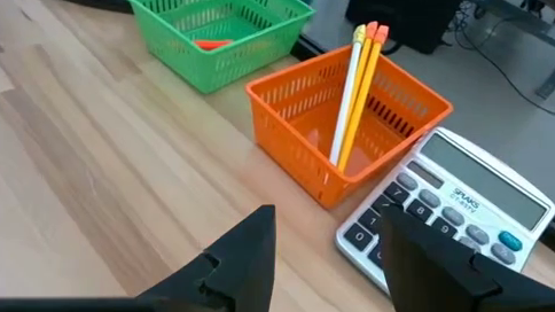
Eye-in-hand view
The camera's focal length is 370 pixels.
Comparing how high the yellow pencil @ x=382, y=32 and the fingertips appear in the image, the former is higher.
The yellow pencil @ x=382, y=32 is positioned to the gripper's right.
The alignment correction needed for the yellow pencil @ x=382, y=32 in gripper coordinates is 7.1 centimetres right and 4.0 centimetres up.
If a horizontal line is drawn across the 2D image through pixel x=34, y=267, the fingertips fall above it.
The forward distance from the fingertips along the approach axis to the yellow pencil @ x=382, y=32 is 28.0 centimetres.
